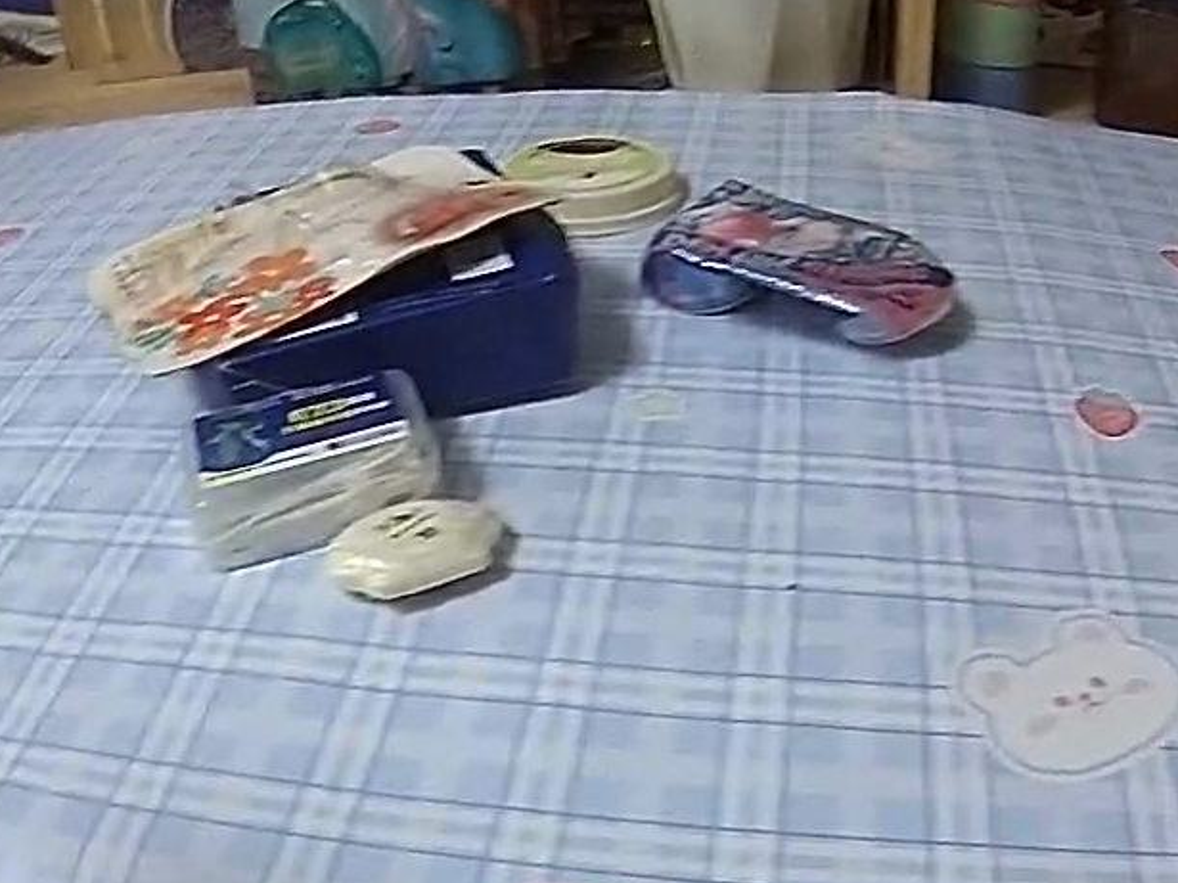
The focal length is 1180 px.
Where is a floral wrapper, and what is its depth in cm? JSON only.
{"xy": [295, 261], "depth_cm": 40.5}
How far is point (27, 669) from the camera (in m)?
0.326
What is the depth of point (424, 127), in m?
0.637
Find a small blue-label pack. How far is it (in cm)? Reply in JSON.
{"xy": [315, 462], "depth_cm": 34.9}
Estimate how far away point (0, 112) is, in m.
0.891
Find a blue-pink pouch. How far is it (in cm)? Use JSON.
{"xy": [803, 261], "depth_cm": 44.2}
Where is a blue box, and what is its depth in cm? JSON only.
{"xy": [477, 347], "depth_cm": 39.7}
